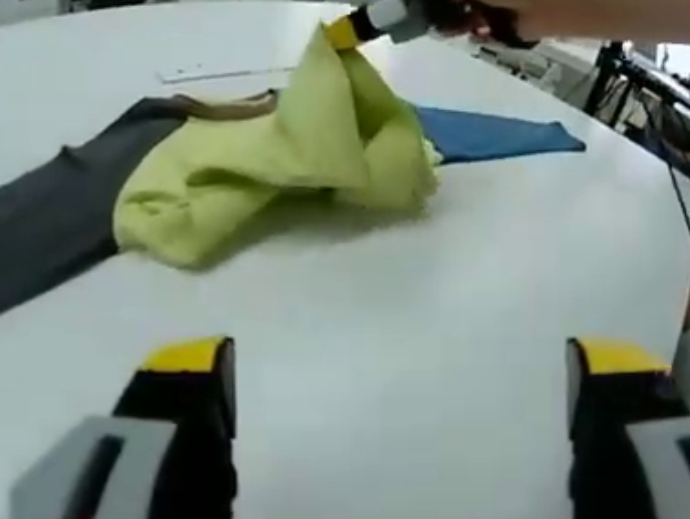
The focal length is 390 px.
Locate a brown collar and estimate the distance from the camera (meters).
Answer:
[225,106], 0.356 meters

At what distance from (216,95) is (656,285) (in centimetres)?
51.6

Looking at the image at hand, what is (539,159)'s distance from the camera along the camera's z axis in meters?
0.430

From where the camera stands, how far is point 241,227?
10.33 inches

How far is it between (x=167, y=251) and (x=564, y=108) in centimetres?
75.4

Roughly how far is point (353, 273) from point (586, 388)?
0.586 feet

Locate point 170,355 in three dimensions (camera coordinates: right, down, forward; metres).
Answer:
(-0.052, 0.030, 0.104)

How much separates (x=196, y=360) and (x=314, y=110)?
20.8 cm

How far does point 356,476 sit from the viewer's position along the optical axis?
0.158 m

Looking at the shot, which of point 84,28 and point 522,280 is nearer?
point 522,280

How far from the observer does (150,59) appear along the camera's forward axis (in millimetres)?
468

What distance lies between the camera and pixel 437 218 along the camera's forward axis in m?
0.308

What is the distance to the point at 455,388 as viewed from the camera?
19.8 cm

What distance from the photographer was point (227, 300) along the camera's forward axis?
0.714 ft

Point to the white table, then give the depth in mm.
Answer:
[417, 282], 253 mm

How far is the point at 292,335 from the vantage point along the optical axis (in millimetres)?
210

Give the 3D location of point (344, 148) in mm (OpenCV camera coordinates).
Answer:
(-1, -77, 263)

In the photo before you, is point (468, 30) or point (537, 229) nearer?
point (468, 30)
